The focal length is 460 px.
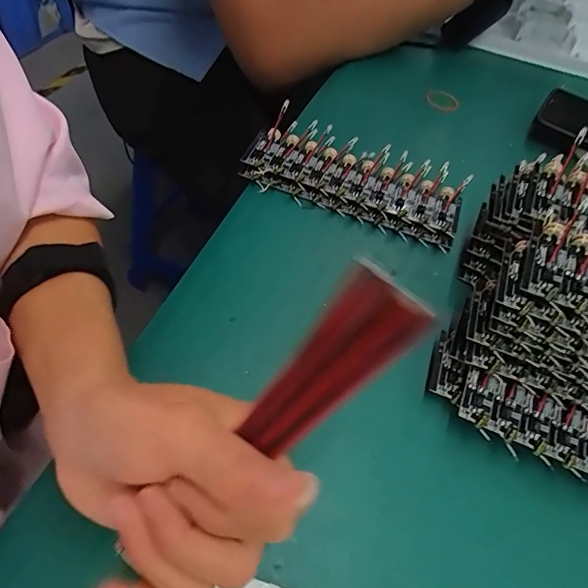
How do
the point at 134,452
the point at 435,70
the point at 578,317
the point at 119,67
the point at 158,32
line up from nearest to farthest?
1. the point at 134,452
2. the point at 578,317
3. the point at 435,70
4. the point at 158,32
5. the point at 119,67

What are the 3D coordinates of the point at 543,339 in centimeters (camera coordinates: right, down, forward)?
(12.9, 2.4, 24.0)

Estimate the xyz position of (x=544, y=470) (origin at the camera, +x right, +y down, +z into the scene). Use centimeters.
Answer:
(12.7, 9.0, 23.6)

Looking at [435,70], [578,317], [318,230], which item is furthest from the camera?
[435,70]

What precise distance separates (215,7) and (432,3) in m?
0.239

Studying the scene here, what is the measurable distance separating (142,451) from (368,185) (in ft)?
0.864

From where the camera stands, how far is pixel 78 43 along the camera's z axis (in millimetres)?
704

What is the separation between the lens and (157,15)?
614 millimetres

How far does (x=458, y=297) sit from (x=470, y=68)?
13.27 inches

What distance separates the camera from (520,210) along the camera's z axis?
27.7 cm

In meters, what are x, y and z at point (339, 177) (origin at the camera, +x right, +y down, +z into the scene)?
(0.034, -0.087, 0.345)

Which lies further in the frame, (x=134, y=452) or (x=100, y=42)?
(x=100, y=42)

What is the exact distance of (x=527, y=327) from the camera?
23.9cm

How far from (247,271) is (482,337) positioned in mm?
157

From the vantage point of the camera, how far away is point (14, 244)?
0.252 meters

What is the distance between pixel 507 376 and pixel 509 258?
0.064 meters

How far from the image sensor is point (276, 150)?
356 mm

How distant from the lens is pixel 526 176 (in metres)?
0.289

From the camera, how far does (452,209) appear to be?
0.344 meters

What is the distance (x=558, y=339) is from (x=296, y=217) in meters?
0.187

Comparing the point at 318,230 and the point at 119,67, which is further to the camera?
the point at 119,67

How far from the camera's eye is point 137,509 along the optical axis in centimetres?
15.2

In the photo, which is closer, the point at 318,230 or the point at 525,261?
the point at 525,261
